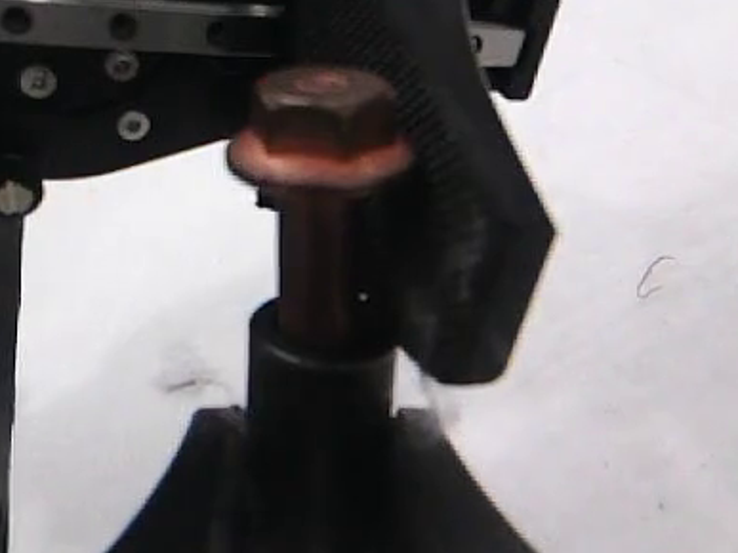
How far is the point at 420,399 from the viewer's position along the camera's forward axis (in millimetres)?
316

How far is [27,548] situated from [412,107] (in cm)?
31.4

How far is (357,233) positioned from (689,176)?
257mm

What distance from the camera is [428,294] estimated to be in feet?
0.336

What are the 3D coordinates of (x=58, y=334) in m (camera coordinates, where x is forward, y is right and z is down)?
(0.472, -0.159, 0.030)

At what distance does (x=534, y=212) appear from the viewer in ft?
0.314

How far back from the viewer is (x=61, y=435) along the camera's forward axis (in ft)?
1.329

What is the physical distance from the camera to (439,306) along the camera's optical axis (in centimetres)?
10.1

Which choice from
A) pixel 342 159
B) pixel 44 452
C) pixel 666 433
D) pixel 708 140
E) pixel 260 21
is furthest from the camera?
pixel 44 452

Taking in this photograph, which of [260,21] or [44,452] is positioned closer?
[260,21]

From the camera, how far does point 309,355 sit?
102 millimetres

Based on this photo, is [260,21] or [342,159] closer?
[342,159]

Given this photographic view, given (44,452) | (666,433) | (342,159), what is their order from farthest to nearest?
(44,452)
(666,433)
(342,159)

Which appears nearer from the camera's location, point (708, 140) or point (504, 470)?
point (504, 470)

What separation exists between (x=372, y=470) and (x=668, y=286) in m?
0.215

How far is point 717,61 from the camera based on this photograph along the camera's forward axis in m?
0.365

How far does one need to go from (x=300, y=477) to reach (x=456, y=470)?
0.72 inches

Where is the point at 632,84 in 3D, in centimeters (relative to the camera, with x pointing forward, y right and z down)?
(38.2, 10.6, -7.7)

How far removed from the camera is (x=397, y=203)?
10.8cm

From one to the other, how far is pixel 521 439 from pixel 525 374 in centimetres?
2.5

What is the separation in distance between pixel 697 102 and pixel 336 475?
29.2 centimetres

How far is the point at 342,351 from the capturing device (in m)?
0.102

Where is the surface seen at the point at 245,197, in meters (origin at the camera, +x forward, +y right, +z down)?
(0.476, -0.064, -0.041)
